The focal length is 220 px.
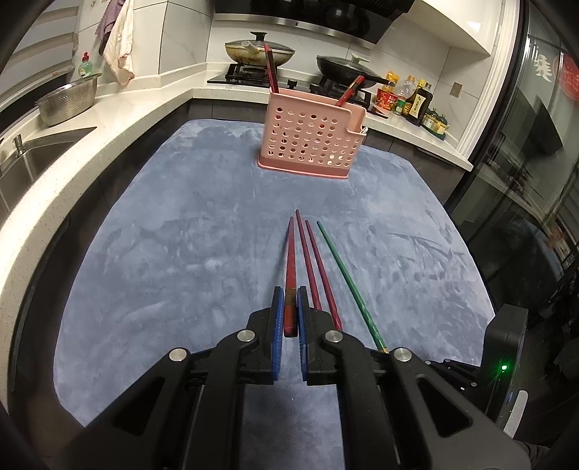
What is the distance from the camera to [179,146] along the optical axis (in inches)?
16.02

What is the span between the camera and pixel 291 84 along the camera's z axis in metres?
0.745

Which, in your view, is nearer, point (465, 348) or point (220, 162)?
point (465, 348)

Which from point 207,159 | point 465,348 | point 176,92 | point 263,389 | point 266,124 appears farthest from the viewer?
point 176,92

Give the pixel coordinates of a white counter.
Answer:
[91, 145]

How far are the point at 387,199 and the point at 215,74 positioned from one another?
3.298 feet

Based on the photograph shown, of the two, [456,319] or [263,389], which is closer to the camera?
[263,389]

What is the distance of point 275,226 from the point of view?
1.027 feet

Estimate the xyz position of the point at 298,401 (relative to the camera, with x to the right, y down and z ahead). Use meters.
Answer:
(0.008, 0.158, 0.168)

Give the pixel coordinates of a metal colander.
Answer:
(69, 103)

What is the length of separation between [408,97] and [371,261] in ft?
4.085

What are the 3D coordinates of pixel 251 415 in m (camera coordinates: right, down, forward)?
(-0.035, 0.165, 0.151)

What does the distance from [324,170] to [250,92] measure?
1.516 ft

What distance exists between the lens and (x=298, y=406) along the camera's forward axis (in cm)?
16.4

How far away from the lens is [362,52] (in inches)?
36.49

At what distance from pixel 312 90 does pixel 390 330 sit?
88.3 centimetres

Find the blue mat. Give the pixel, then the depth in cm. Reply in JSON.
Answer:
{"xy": [163, 235], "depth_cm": 26.0}

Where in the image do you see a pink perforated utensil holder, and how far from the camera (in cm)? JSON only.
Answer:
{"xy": [313, 139], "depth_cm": 36.5}

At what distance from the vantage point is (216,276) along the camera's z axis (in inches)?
9.50

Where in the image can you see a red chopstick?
(290, 259)

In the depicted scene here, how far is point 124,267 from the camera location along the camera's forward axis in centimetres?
21.5

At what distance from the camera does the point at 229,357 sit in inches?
2.54
